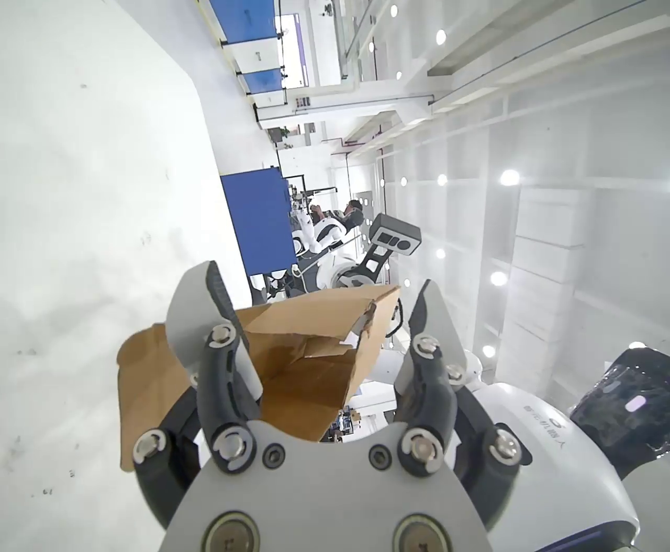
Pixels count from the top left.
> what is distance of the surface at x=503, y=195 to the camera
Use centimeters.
459.8 cm, roughly.
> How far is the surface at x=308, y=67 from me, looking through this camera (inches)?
The surface at x=308, y=67 sits about 222.6 in away.
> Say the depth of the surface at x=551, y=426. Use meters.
I'd estimate 0.362 m.
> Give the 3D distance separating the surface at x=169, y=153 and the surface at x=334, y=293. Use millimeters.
I get 408 mm.
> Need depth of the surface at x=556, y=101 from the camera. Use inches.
Depth: 135.3 in.
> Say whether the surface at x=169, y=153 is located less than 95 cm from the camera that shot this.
Yes
